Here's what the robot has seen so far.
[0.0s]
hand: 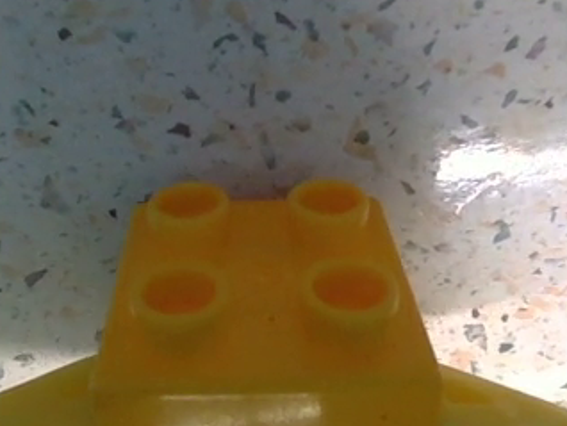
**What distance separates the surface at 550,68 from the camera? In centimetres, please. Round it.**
9 cm

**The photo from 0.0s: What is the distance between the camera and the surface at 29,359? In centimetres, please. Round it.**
10 cm

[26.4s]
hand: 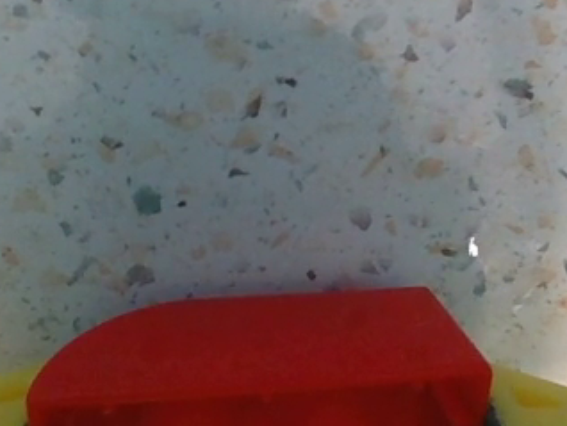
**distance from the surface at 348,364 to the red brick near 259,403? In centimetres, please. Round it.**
1 cm

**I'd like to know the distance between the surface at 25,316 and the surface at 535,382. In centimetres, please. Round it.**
6 cm

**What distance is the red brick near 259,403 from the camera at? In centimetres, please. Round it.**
7 cm

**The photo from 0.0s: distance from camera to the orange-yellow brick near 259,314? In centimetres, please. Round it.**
7 cm

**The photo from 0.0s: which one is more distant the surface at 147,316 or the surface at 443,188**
The surface at 443,188

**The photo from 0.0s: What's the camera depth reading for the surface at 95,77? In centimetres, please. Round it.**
8 cm

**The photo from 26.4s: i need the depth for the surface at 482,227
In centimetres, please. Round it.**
10 cm

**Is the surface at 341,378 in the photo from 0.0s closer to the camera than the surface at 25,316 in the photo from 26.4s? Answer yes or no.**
Yes

